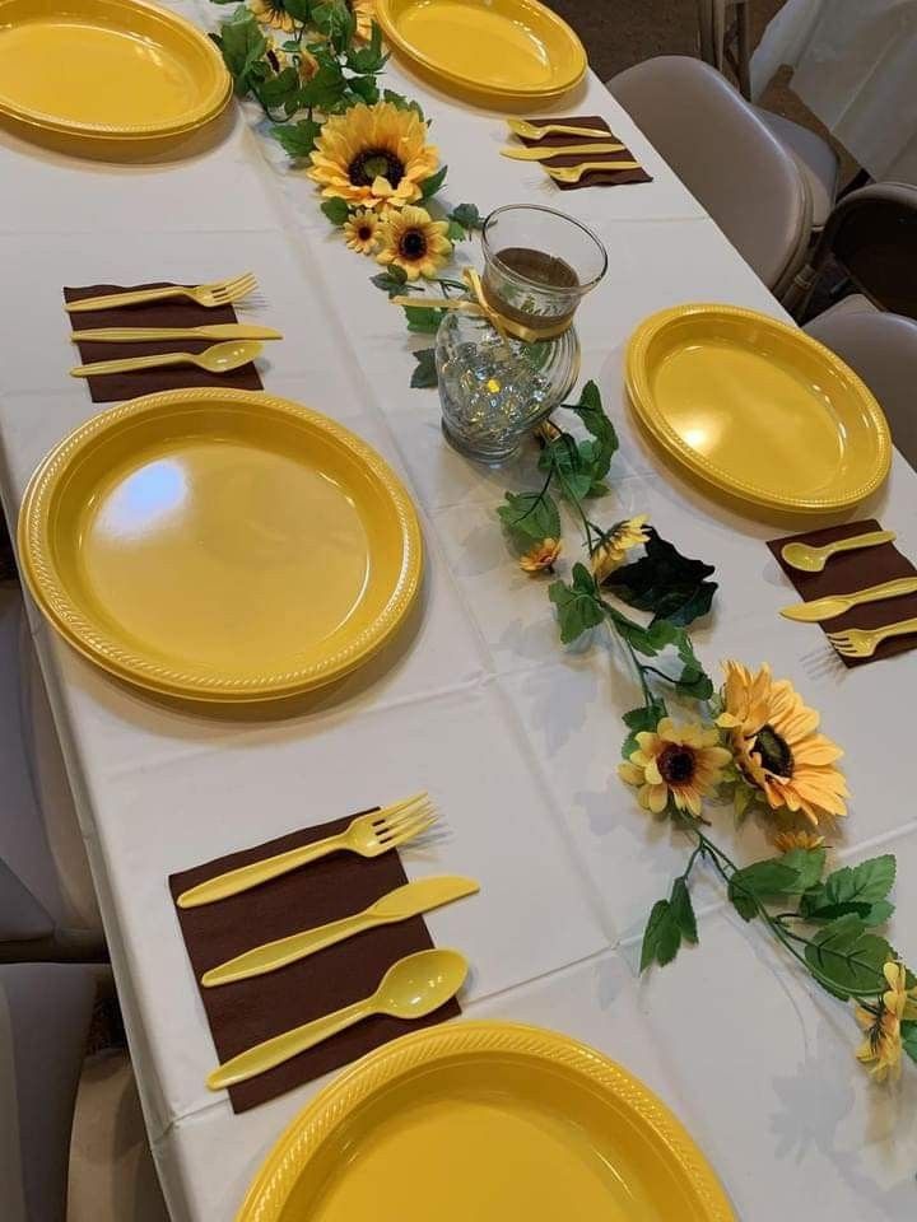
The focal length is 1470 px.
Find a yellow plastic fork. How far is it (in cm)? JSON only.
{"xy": [347, 842], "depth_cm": 84.6}
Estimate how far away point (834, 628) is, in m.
1.049
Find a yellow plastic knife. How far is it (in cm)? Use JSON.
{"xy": [341, 928], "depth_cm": 81.7}
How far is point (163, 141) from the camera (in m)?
1.180
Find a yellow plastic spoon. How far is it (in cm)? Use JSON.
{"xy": [390, 997], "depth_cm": 80.2}
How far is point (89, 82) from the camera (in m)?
1.226
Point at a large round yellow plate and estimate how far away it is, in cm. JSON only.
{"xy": [218, 546], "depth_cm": 95.5}
